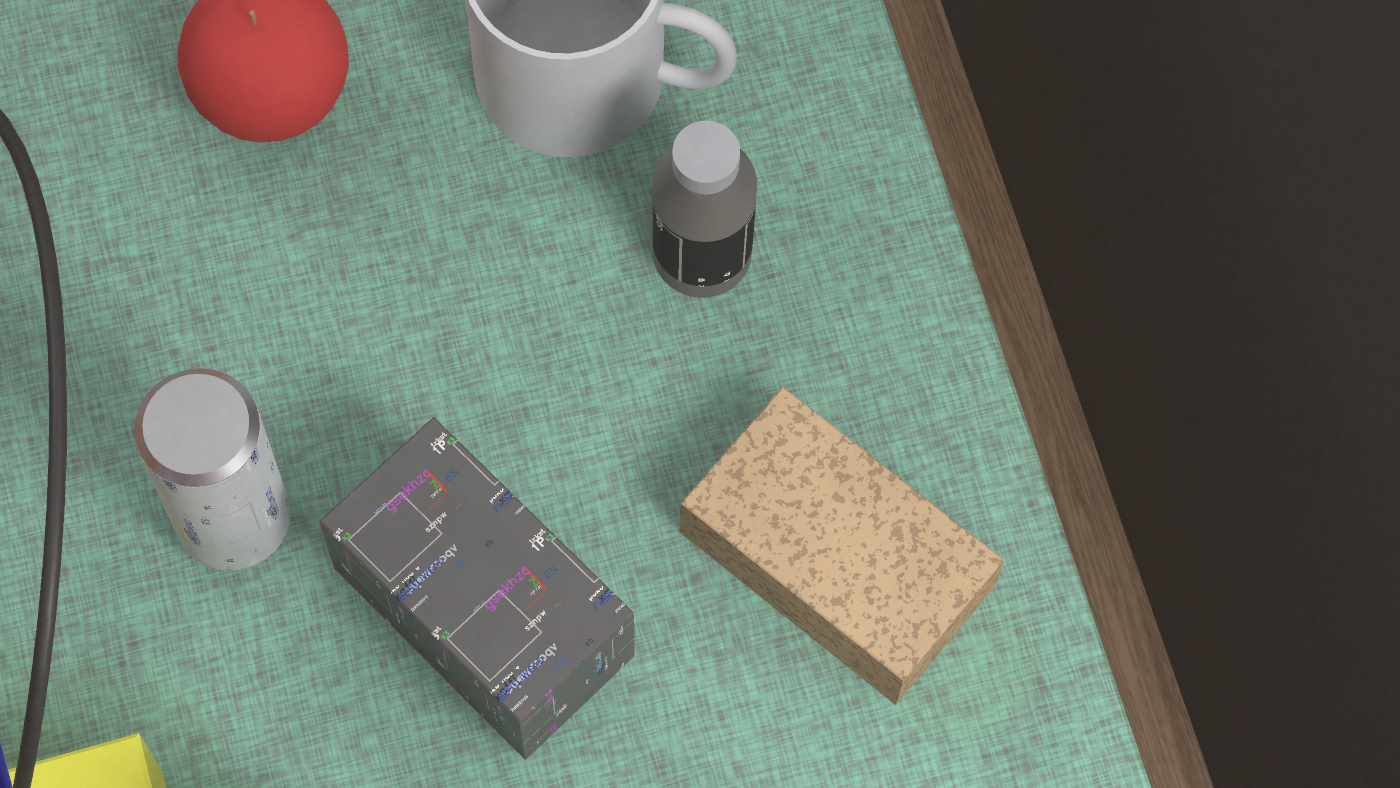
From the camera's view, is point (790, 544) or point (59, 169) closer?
point (790, 544)

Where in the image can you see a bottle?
(703, 211)

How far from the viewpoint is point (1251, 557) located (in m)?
1.968

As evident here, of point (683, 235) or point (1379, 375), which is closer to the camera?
point (683, 235)

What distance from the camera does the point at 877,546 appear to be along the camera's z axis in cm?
146.0

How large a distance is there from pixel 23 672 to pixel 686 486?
31.4 centimetres

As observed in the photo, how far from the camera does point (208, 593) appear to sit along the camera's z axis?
1.495m

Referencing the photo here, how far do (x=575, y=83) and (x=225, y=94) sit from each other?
16.4cm

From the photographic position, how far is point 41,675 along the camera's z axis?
4.210 feet

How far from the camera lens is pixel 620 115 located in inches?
60.77

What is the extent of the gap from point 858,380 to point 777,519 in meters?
0.103

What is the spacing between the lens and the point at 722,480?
1.469 meters

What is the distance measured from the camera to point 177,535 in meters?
1.487

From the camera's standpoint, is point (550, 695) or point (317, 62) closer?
point (550, 695)

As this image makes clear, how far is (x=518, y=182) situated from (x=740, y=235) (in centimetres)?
13.2

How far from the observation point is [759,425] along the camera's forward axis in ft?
4.849

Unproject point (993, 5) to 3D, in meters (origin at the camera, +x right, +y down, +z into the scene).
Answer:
(0.202, -0.268, 2.253)

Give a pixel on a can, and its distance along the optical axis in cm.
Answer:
(213, 468), 137.5 cm

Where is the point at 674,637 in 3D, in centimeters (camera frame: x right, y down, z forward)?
(-1.2, 11.1, 149.2)
